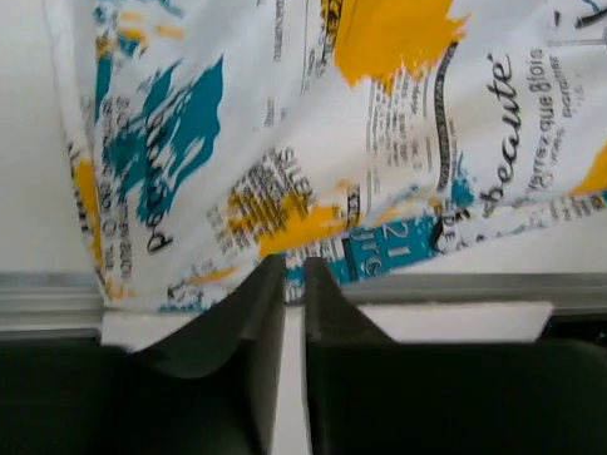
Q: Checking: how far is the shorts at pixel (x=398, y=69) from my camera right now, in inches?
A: It's about 11.3 in away.
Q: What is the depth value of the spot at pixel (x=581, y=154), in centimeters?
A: Somewhere near 30.9 cm.
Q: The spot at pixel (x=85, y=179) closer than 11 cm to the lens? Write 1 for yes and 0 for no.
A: 0
